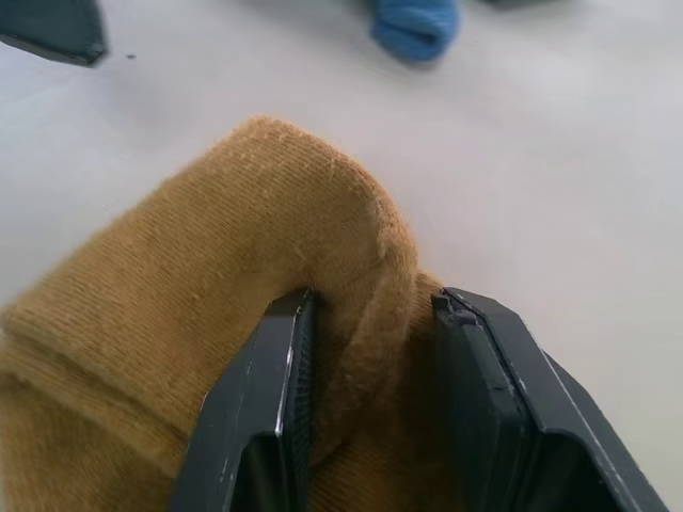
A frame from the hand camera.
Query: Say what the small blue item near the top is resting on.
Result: A pale, whitish surface
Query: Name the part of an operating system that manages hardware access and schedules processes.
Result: The kernel
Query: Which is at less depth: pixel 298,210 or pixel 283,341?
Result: pixel 283,341
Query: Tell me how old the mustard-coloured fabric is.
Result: The photo can't show how old the fabric is.
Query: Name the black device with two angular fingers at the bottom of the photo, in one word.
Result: Gripper
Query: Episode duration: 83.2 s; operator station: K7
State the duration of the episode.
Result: The episode lasted 83.2 s.
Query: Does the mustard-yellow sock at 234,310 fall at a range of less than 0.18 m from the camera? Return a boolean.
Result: True
